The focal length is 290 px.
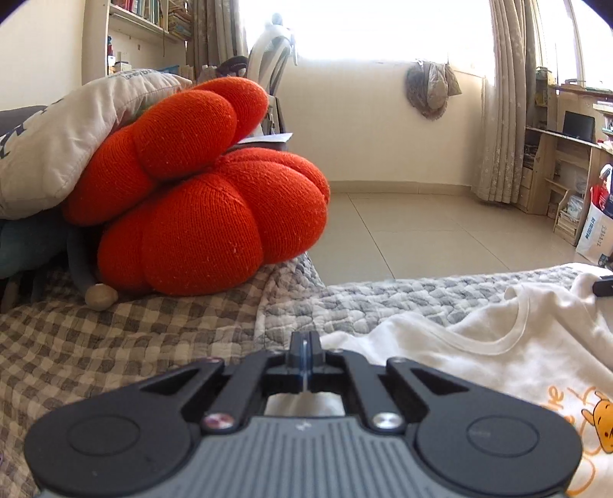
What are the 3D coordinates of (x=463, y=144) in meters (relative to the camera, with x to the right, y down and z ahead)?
(1.296, -1.012, 1.883)

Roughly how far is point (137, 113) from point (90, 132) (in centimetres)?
12.5

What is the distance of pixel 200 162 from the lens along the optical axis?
31.0 centimetres

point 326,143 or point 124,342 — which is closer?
point 124,342

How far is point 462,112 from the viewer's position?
175.7 cm

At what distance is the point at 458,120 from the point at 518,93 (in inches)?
23.88

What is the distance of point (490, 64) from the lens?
1.349 meters

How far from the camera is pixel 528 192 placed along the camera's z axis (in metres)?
1.704

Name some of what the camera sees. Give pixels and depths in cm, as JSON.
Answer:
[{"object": "grey quilt", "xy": [383, 299], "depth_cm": 28.5}]

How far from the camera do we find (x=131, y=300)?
0.949ft

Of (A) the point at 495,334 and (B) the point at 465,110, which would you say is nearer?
(A) the point at 495,334

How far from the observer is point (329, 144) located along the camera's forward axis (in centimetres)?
194.6

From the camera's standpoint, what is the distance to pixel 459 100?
5.610 feet

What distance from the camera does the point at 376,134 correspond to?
1.903m

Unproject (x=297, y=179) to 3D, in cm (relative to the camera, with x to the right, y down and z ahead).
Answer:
(-0.6, -11.0, 33.8)

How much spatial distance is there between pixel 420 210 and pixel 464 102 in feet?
3.518

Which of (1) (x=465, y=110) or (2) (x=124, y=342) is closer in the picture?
(2) (x=124, y=342)

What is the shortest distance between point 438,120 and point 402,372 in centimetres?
232.9
